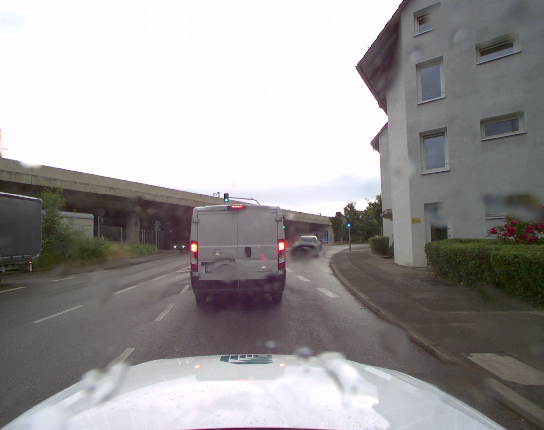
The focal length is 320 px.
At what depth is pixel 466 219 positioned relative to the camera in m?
12.1

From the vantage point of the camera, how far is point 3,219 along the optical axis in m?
10.0

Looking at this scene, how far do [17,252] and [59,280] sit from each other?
6.29ft

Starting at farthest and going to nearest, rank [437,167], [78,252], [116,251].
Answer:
[116,251] > [78,252] > [437,167]

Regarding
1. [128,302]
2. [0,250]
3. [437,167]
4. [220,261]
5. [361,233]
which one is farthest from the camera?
[361,233]

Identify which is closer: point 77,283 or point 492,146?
point 77,283

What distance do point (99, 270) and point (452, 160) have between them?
1668 cm

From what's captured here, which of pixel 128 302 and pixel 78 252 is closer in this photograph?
pixel 128 302

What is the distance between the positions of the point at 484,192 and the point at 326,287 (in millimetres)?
6783

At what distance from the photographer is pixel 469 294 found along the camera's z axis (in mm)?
7407

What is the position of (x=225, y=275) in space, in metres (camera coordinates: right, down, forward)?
(-1.01, 1.26, 6.64)

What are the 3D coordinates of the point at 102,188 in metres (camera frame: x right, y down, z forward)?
(-16.55, -2.53, 29.84)

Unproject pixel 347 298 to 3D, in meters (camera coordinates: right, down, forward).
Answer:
(1.78, 2.03, 7.89)

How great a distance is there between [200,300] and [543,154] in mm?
11711

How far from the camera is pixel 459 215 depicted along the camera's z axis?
1220 cm

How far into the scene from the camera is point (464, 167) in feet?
40.2

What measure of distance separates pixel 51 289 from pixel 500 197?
1529cm

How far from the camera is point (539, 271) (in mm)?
5986

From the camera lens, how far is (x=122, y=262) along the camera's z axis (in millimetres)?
19536

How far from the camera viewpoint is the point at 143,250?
2676cm

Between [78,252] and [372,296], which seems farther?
[78,252]

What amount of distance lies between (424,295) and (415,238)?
229 inches

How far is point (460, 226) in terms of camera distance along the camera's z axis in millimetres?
12165
